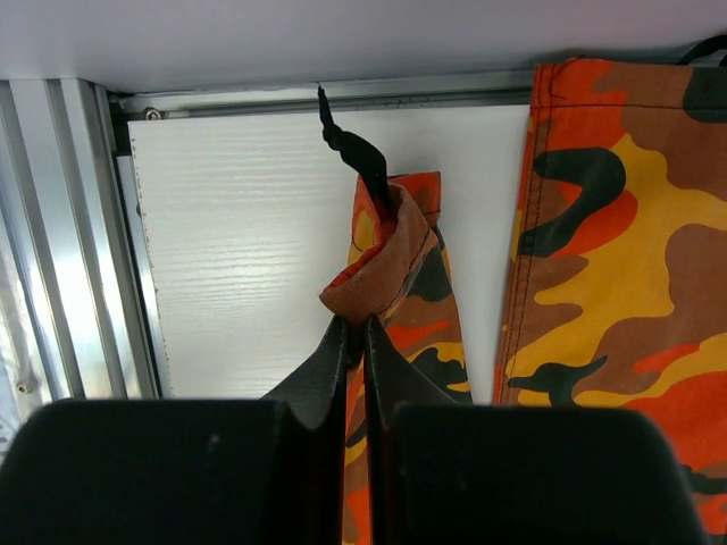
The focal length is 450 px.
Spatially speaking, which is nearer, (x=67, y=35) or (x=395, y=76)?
(x=67, y=35)

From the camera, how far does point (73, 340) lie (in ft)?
0.974

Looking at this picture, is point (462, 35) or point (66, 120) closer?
point (462, 35)

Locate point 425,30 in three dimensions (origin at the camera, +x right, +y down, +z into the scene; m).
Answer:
(0.027, -0.108, 0.196)

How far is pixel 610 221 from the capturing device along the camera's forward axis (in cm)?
25.9

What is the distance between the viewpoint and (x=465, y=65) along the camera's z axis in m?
0.260

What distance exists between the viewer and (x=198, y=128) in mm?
263

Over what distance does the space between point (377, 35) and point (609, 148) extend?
0.145m

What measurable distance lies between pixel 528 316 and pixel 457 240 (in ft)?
0.216

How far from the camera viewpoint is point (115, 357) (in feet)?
0.989

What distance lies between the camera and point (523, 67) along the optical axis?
0.899 ft

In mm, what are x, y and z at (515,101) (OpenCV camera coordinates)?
(92, -106, 272)

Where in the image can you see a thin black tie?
(347, 142)

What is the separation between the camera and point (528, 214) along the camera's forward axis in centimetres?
25.8

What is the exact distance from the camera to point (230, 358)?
29.9 cm

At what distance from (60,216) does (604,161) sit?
327 mm

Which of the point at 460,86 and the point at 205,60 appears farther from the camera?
the point at 460,86
